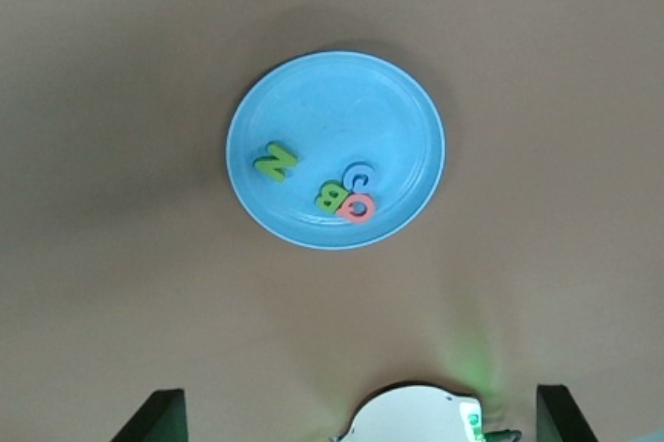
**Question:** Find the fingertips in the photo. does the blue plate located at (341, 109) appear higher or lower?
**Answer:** higher

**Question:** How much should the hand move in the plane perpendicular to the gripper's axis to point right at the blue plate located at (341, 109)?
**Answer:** 4.0 cm to the left, 8.0 cm up

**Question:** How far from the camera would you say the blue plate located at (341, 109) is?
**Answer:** ~54.4 cm

